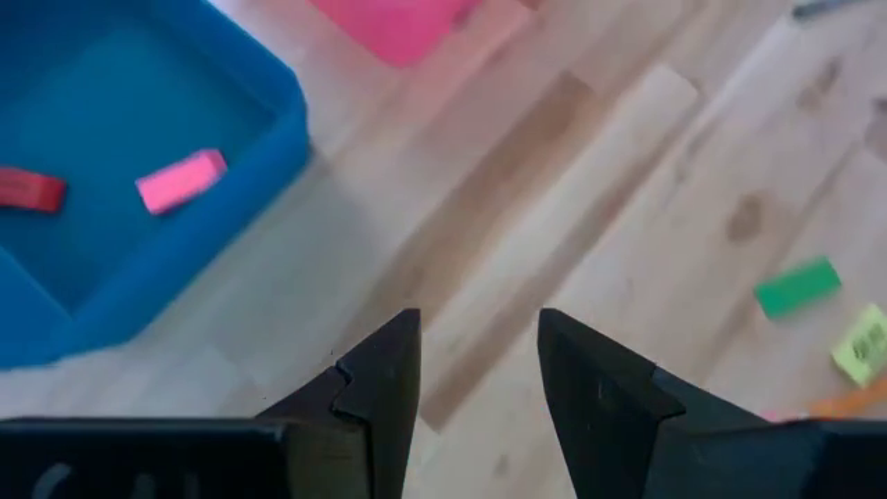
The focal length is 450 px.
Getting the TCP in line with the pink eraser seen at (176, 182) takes 17 centimeters left and 1 centimeter up.
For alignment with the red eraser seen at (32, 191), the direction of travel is left.
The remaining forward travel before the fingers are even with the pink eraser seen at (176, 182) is 16 centimeters.
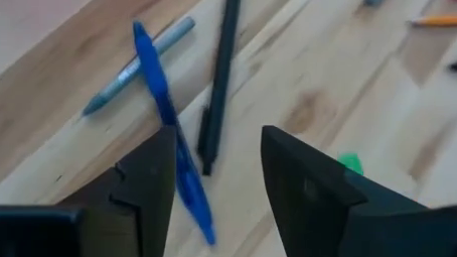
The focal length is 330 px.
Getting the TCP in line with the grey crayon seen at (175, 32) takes 2 centimeters left and 2 centimeters up.
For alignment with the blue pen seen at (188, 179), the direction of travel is left.
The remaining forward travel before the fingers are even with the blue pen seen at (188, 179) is 7 centimeters.
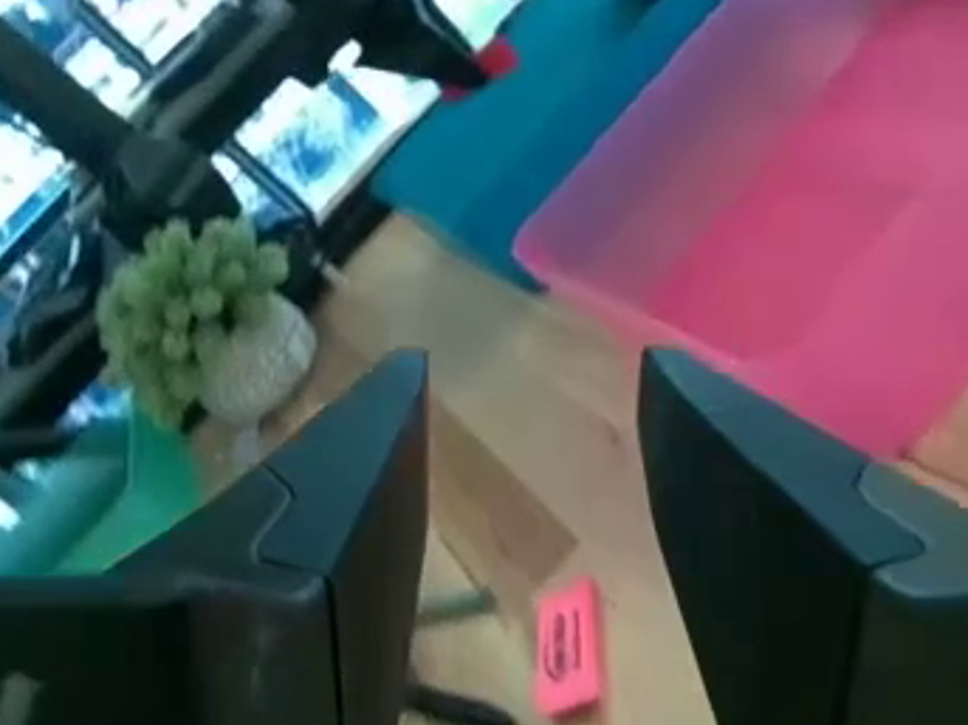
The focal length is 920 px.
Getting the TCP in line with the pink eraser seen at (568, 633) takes 3 centimeters right and 19 centimeters down.
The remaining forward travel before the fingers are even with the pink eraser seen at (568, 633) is 15 centimeters.
